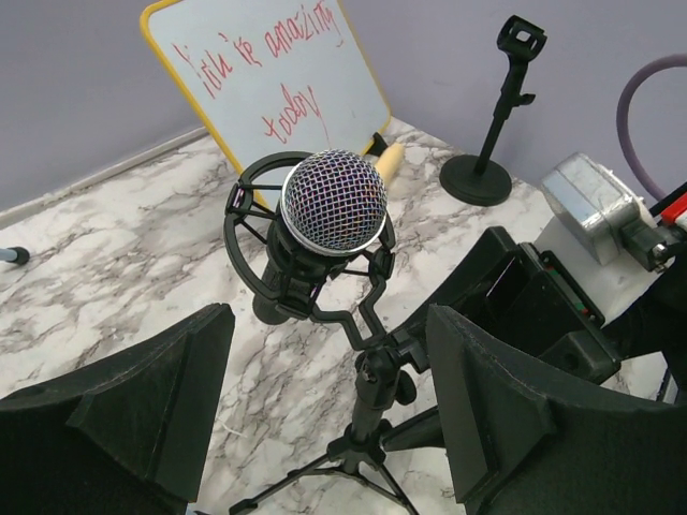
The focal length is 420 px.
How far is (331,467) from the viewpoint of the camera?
36.2 cm

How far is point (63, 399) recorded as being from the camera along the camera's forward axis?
6.7 cm

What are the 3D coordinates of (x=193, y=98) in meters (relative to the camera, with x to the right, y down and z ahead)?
(-0.156, -0.168, 0.425)

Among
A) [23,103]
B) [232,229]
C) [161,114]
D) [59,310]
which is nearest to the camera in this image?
[232,229]

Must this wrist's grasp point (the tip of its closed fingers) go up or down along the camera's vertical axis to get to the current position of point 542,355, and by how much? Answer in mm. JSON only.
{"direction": "down", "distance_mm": 28}

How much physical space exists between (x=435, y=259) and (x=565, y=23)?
35.8cm

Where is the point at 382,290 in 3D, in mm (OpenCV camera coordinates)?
(20, 16, 239)

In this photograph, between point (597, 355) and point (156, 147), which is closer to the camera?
point (597, 355)

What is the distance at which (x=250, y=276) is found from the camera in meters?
0.215

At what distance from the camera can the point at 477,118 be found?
70.2 centimetres

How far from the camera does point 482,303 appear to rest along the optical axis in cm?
25.3

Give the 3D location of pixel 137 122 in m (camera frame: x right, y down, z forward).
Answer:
(-0.312, -0.209, 0.621)

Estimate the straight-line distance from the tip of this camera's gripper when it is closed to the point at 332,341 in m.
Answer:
0.311

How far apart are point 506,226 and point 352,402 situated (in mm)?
350

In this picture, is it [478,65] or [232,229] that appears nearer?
[232,229]

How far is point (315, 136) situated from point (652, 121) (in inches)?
17.48

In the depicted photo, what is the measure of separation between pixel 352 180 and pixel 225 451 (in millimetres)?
292

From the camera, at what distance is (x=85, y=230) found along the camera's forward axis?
52.8 cm

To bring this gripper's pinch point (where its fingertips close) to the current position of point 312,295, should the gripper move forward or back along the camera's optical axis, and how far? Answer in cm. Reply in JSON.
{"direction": "forward", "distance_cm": 7.1}

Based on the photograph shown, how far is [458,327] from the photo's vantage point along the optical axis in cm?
11.8

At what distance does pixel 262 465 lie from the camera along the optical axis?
0.364 m

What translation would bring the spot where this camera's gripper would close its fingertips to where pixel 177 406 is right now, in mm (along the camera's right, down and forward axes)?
(-35, 16, -47)

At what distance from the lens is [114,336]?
0.433 metres

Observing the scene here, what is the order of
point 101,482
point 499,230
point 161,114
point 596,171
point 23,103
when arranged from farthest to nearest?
point 161,114
point 23,103
point 499,230
point 596,171
point 101,482

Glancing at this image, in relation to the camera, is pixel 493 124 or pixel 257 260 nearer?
pixel 257 260

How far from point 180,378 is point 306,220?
3.98 inches

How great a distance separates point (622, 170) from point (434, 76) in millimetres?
328
